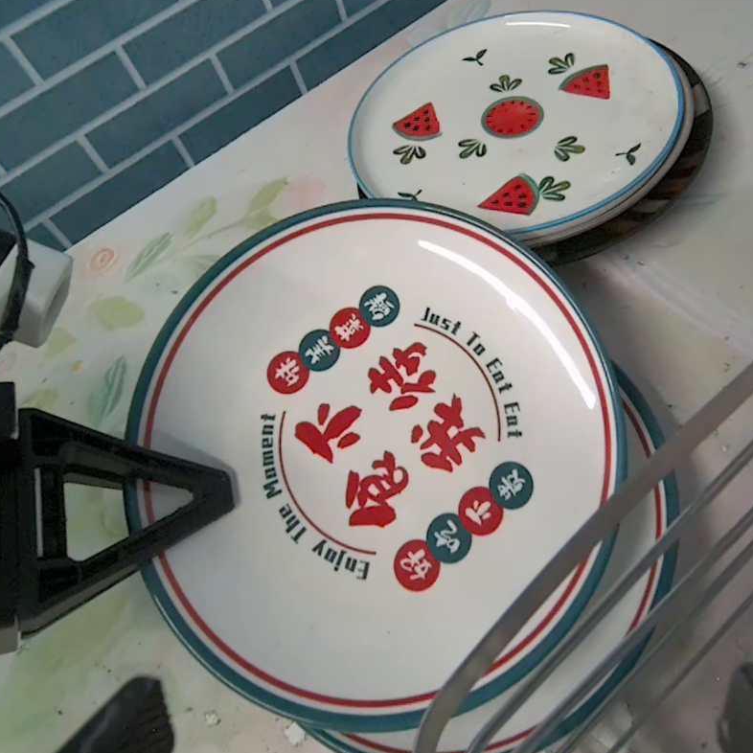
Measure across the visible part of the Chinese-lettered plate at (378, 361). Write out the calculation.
Physical size ~ 19.5 cm
Edges: (189, 646), (519, 248)
Size in pixels = sqrt((519 - 189)**2 + (646 - 248)**2) = 517 px
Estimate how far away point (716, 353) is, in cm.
32.5
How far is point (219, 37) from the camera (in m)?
0.555
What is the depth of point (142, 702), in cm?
8.6
